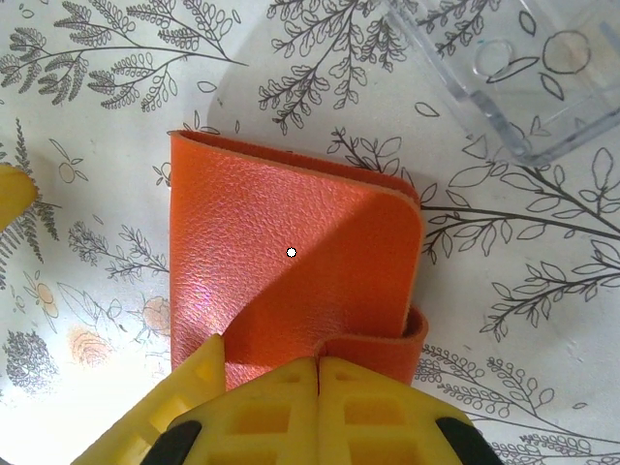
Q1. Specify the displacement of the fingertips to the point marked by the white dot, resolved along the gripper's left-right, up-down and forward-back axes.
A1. 0.006 metres left, 0.028 metres up, 0.012 metres forward.

